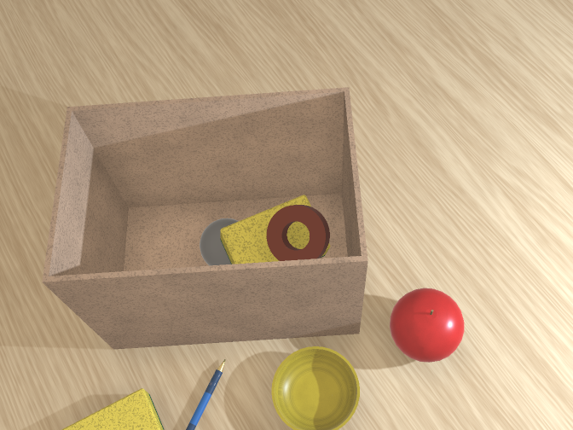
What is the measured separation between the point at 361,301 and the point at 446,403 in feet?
0.562

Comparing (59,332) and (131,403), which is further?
(59,332)

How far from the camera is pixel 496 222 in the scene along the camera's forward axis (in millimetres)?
842

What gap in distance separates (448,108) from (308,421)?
0.481 m

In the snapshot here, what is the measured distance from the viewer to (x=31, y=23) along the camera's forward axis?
1059 mm

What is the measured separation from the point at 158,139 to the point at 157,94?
9.98 inches

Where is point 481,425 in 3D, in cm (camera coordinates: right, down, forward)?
(21.9, 23.7, 72.7)

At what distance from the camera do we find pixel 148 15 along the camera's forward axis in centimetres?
105.1

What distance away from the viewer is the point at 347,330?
77.1cm

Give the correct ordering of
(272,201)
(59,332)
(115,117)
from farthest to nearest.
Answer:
(272,201) → (59,332) → (115,117)

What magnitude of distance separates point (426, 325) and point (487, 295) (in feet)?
0.435

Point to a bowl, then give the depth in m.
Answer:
(315, 390), 0.753 m

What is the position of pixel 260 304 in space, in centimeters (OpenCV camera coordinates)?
(-2.7, 9.3, 67.8)

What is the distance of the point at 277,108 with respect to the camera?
0.703 meters

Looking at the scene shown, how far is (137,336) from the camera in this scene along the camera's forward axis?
2.479 feet

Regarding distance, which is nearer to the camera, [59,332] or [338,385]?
[338,385]

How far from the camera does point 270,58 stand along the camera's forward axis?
99.4 cm

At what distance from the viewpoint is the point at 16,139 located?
95.3 cm
